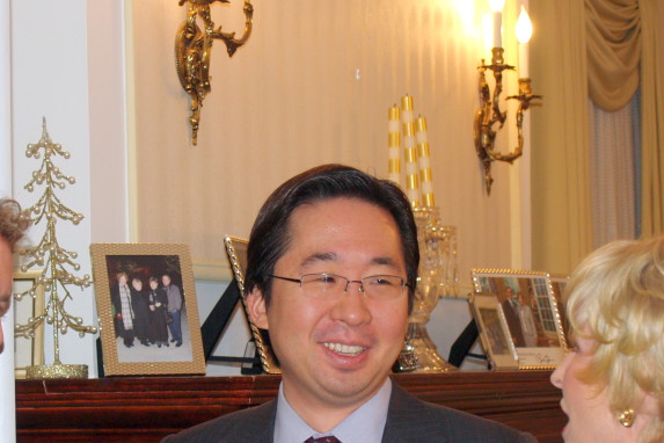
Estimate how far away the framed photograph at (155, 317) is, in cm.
291.2
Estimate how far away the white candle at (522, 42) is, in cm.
518.4
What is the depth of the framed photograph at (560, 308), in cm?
463.3
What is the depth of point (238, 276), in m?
3.17
